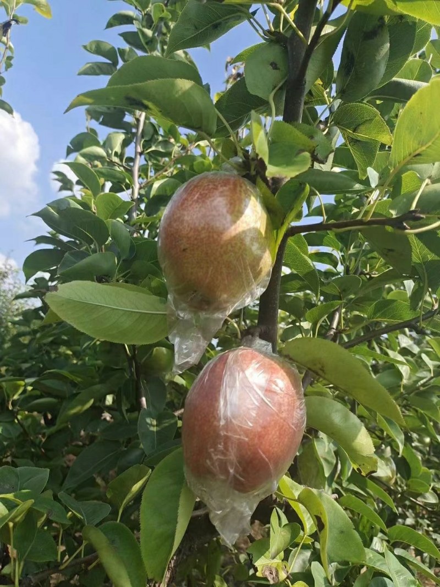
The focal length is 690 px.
1. Work out how far the thick branch at (357, 224) is from the camera's viewpoint. A rough figure will do.
0.50 m
2. Work out how far the transparent plastic wrap at (242, 433) is from the camera's viewpoint. A rough figure will do.
0.45 m
3. Work out how far the green leaf at (158, 102) is from the camera's viewpoint. A rough figure will do.
0.48 m
4. Work out how far pixel (213, 395) is from the camera's viewpoint. A rough figure will do.
0.46 m
5. Work out how far pixel (221, 203) is from the camera's viewpoint. A rough figure will do.
0.46 m
6. Work out how far pixel (102, 298) is from the camera's viewpoint. A rough figure will do.
0.49 m
7. I'd like the distance from the camera to pixel (221, 204). A rough figure will do.
0.46 m
